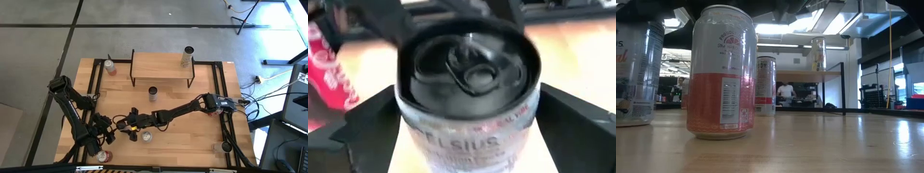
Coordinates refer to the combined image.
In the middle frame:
- How much do the fingers need to go left or right to get in line with the white can at [466, 109], in meters?
= left: 0.003
